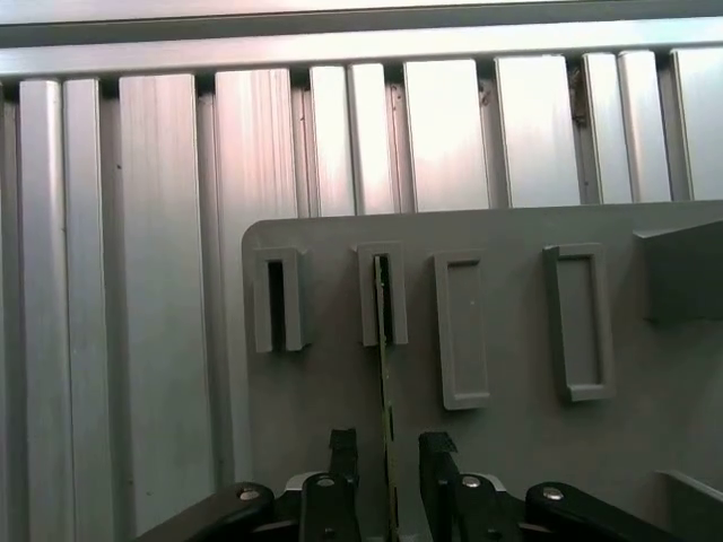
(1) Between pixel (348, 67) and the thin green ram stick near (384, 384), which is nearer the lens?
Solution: thin green ram stick near (384, 384)
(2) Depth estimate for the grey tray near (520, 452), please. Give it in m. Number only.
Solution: 0.172
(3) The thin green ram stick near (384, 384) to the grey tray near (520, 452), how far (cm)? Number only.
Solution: 6.1
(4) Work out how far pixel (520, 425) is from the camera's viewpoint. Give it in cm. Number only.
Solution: 17.2
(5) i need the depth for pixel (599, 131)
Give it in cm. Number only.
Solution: 19.0
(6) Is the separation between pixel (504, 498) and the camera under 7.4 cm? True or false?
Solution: False.
